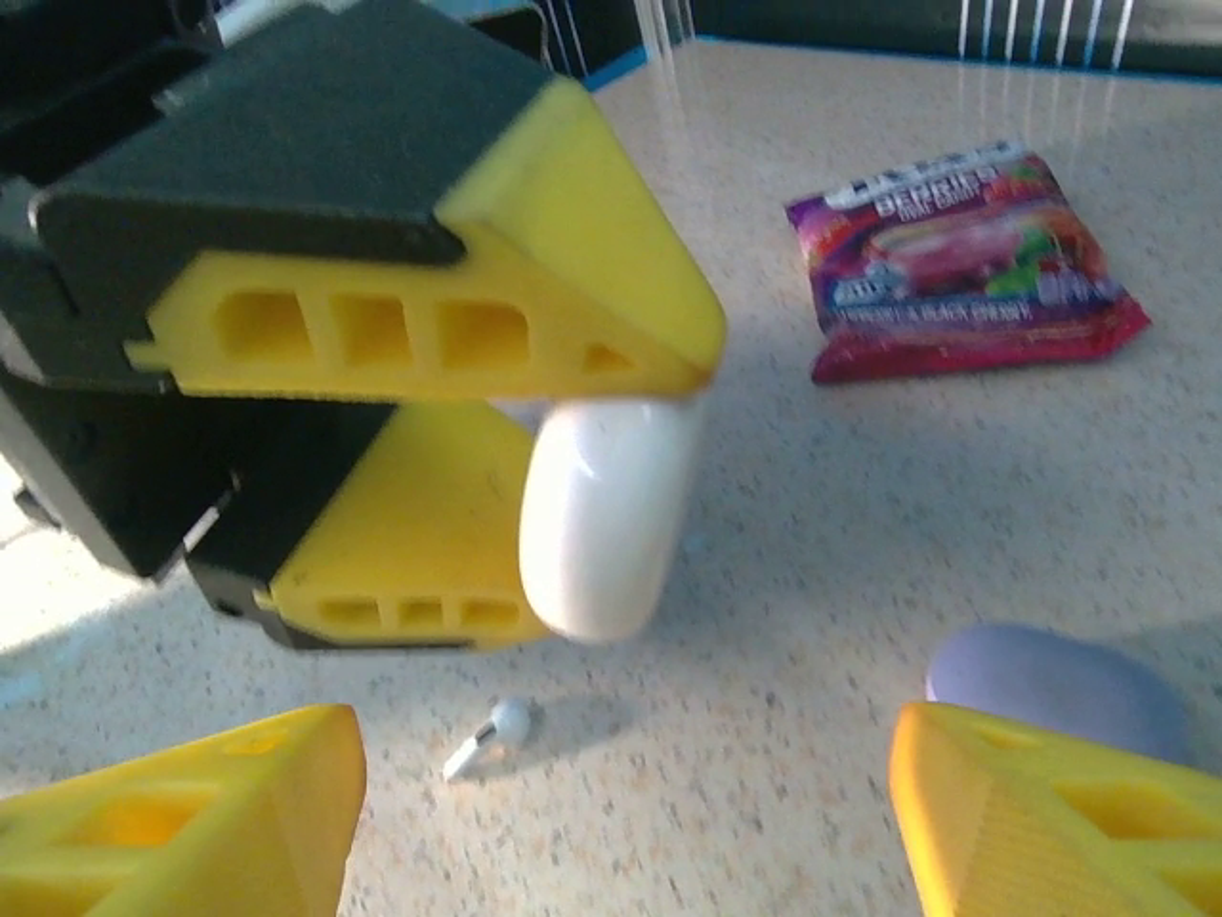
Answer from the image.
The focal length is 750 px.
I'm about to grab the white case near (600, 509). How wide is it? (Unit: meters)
0.020
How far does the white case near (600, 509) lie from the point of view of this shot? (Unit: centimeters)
9.1
